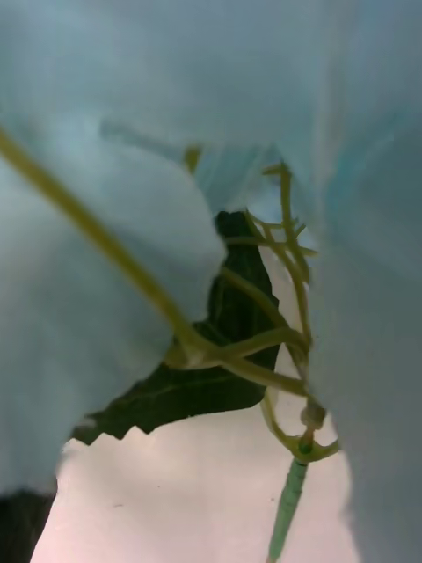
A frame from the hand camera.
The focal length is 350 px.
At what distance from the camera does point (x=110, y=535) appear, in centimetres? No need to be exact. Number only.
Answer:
14
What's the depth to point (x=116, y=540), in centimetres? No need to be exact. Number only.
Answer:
14
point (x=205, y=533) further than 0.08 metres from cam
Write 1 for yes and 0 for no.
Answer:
1
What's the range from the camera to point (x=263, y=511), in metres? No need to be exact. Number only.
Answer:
0.14
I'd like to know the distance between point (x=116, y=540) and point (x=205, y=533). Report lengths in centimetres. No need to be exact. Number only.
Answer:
4
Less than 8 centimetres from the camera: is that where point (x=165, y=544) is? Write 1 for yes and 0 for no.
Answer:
0
